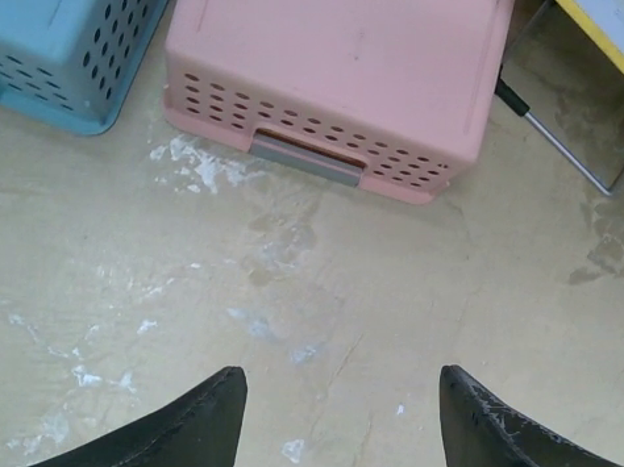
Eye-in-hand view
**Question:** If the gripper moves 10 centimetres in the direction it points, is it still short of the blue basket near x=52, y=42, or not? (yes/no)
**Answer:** yes

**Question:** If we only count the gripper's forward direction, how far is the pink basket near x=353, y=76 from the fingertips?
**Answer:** Close to 8.2 inches.

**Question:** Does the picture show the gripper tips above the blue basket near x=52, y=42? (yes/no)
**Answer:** No.

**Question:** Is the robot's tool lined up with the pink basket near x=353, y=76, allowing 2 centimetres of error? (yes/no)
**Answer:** yes

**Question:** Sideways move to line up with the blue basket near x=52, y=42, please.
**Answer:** About 5.8 inches to the left, I think.

